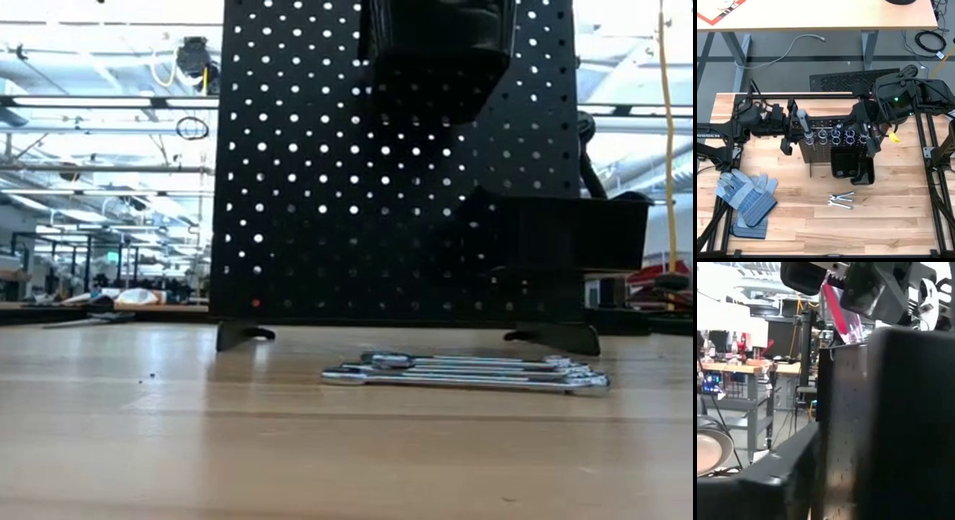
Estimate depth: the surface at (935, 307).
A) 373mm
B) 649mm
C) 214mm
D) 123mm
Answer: C
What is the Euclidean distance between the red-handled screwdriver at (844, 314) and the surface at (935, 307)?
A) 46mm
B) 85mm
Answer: B
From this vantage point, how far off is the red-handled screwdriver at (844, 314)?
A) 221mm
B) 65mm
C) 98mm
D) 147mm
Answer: A
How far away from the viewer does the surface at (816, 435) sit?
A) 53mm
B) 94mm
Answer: B
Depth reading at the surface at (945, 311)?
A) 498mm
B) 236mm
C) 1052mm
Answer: B
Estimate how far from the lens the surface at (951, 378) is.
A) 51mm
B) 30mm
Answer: A
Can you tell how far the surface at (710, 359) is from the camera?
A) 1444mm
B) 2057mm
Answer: B
